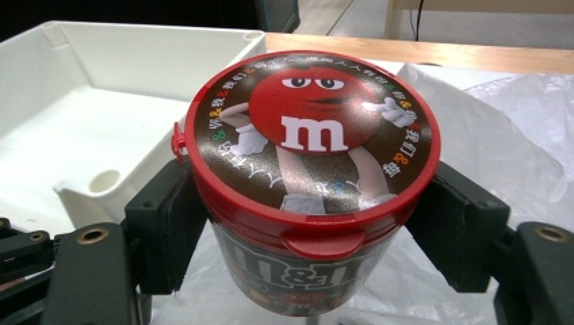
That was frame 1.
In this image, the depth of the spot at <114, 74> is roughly 364 mm.
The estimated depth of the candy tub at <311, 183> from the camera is 65 mm.
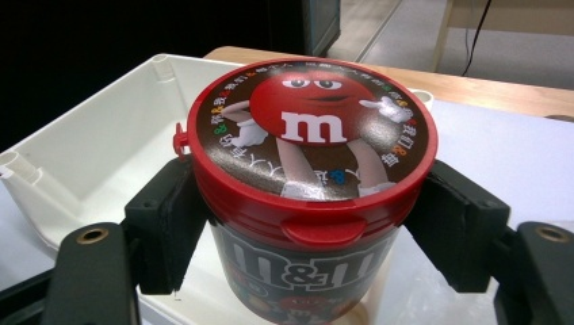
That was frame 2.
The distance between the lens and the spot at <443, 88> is 398 mm.
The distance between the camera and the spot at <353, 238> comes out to 62 mm.
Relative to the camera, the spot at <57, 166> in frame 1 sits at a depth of 289 mm.
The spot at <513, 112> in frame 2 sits 317 mm from the camera.
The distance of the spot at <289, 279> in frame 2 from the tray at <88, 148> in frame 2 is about 283 mm.
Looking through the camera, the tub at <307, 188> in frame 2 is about 63 mm away.
